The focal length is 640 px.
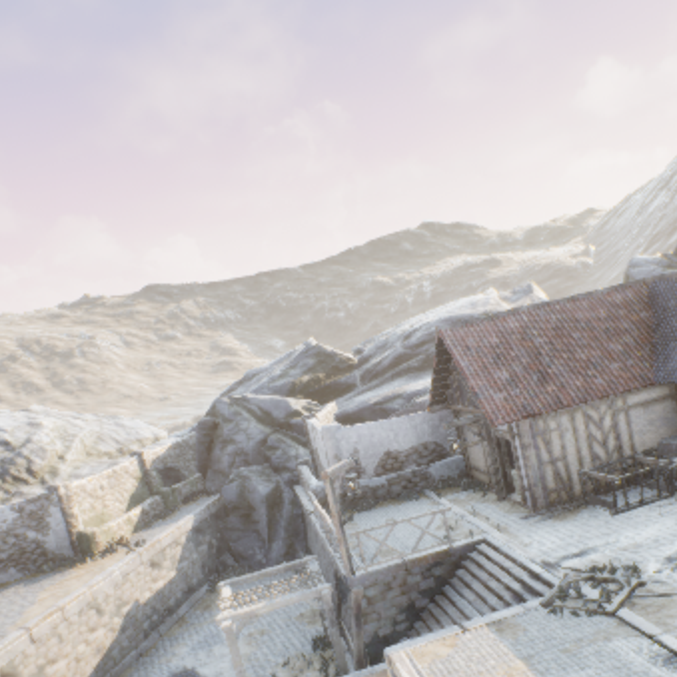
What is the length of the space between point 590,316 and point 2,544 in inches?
931

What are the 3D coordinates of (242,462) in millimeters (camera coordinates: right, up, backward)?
(-4838, -6469, -32019)

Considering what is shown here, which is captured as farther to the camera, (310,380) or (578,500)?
(310,380)

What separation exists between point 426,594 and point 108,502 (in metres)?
17.0

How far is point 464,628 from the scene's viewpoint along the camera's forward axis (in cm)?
1249

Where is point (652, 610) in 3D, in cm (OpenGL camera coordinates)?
(601, -524, -1147)

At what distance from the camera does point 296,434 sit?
3285 cm

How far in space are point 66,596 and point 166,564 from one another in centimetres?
548

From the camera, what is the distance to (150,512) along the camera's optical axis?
97.6 feet

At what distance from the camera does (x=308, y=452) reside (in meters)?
31.8

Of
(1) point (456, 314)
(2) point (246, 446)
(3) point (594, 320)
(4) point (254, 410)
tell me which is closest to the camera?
(3) point (594, 320)

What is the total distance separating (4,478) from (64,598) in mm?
13489

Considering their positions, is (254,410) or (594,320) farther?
(254,410)

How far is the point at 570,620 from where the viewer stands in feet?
38.9

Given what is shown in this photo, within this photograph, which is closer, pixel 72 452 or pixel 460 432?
pixel 460 432

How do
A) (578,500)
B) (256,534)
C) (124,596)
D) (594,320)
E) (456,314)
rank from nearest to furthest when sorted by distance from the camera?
(578,500) → (594,320) → (124,596) → (256,534) → (456,314)

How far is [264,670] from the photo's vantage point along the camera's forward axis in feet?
63.1

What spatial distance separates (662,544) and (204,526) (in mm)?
20756

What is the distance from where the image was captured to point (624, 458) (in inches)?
728

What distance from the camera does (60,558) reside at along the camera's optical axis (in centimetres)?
2534

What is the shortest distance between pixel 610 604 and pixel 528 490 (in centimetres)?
685

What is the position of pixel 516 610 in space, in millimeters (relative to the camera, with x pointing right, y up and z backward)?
(3756, -5781, -12748)

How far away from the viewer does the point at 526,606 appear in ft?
42.1
